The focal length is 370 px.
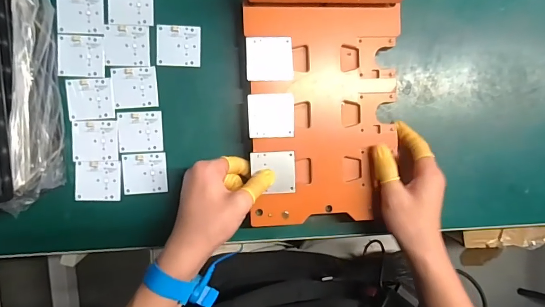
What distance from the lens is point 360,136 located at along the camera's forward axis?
0.408 metres

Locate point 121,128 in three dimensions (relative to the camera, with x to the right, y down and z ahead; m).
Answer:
(-0.166, -0.028, 0.408)

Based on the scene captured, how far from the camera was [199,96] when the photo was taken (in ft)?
1.367

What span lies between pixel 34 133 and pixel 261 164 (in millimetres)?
213

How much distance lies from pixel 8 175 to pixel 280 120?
0.247 metres

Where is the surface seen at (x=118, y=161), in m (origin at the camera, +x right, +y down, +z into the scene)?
(-0.170, 0.008, 0.409)

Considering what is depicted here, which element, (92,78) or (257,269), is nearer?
(92,78)

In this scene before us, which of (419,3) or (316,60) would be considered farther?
(419,3)

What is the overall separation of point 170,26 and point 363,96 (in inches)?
8.82

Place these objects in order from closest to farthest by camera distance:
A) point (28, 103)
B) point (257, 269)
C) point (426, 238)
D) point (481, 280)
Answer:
point (28, 103), point (426, 238), point (257, 269), point (481, 280)

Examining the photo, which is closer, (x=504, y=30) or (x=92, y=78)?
(x=92, y=78)

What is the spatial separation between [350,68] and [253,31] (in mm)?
111

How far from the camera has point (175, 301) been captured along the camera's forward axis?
1.133 ft

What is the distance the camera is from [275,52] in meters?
0.389

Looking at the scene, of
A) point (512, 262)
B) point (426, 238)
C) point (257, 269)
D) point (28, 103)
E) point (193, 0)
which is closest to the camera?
point (28, 103)

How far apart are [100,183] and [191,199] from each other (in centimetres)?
12.5

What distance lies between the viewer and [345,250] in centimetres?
55.6

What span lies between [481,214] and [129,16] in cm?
47.2

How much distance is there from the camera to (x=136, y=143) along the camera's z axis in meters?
0.411

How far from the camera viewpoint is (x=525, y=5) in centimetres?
45.2

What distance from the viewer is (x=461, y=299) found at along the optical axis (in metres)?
0.373

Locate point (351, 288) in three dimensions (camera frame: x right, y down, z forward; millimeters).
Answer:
(99, 168, 464)

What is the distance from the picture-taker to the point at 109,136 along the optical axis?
407 mm
